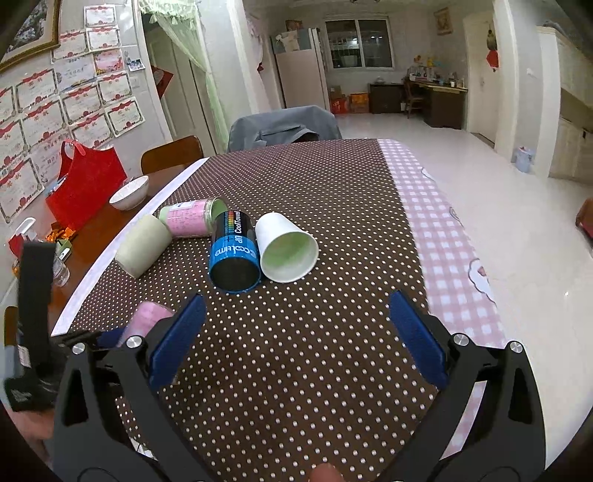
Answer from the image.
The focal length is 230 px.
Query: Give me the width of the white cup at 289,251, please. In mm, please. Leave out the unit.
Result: 86
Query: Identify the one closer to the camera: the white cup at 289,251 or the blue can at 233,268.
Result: blue can
